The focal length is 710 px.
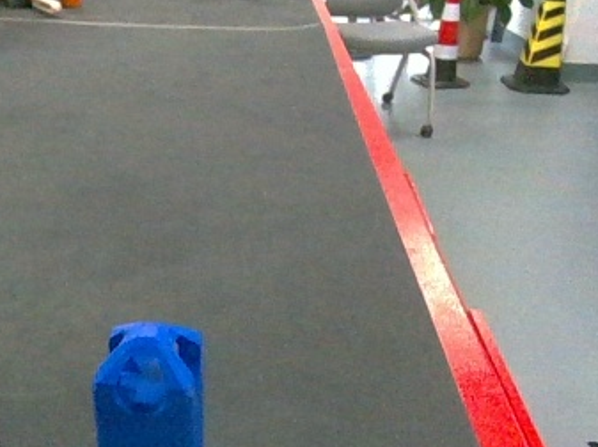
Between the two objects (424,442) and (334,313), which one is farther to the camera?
(334,313)

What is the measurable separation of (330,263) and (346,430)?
0.208 metres

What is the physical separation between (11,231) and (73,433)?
11.06 inches

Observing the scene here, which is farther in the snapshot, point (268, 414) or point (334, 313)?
point (334, 313)

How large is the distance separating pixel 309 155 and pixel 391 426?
1.528 feet

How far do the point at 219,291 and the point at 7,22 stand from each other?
1.077 m

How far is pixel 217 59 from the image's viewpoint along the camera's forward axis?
3.902 ft

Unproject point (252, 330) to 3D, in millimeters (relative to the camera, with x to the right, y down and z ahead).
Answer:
(-33, 76, 496)

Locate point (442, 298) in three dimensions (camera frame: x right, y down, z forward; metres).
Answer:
(0.111, 0.060, 0.565)

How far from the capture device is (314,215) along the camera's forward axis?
0.685 metres

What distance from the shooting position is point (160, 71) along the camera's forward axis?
1104 millimetres

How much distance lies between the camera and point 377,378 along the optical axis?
17.94 inches

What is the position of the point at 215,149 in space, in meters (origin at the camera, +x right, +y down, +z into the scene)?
(-0.099, -0.086, 0.834)

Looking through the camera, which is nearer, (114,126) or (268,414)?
(268,414)

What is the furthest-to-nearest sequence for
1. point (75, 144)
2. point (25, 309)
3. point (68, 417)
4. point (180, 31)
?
point (180, 31) → point (75, 144) → point (25, 309) → point (68, 417)

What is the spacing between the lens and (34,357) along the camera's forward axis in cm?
44.8

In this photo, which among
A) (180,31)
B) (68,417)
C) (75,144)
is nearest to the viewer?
(68,417)

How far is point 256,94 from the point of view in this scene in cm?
102.9

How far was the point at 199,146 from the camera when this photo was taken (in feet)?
2.747

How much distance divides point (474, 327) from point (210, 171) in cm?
35.6

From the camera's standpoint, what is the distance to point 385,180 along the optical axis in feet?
2.573

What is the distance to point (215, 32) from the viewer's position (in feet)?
4.515

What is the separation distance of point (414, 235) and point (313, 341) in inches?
8.46
